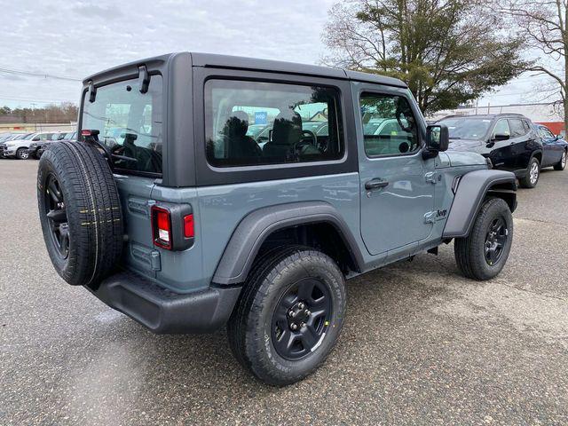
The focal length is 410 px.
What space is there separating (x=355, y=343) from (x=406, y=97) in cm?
194

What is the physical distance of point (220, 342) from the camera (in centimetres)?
299

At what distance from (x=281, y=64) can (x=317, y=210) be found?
879 mm

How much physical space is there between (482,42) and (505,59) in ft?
4.44

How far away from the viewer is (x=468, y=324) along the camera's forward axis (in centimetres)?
316

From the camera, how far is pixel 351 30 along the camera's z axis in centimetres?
2100

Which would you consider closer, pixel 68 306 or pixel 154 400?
pixel 154 400

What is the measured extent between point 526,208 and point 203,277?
298 inches

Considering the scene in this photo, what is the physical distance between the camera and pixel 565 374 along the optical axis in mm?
2525

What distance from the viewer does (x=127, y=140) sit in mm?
2424

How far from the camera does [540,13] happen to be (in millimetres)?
18656

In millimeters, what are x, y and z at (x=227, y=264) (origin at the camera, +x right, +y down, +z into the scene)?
(-292, 269, 2115)

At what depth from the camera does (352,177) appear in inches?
106

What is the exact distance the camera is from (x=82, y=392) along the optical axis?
7.92 ft

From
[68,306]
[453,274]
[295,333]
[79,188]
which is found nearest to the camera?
[79,188]

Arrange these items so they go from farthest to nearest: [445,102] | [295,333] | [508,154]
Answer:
[445,102] > [508,154] > [295,333]

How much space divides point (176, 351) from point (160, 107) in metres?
1.70

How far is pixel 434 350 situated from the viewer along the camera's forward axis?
2.80 metres

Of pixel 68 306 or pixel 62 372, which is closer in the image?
pixel 62 372

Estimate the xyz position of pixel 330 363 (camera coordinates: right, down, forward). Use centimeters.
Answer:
(31, 99, 269)

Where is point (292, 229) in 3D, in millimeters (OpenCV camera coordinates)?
(54, 105, 2615)

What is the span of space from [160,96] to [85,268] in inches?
39.5

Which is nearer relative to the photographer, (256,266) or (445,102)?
(256,266)
